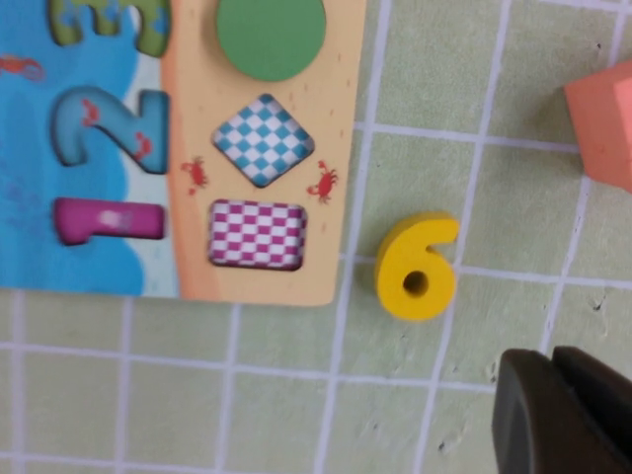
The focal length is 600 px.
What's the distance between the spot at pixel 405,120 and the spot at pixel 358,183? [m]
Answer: 0.027 m
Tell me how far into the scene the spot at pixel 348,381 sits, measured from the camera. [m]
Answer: 0.232 m
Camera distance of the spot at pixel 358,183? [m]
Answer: 0.213 m
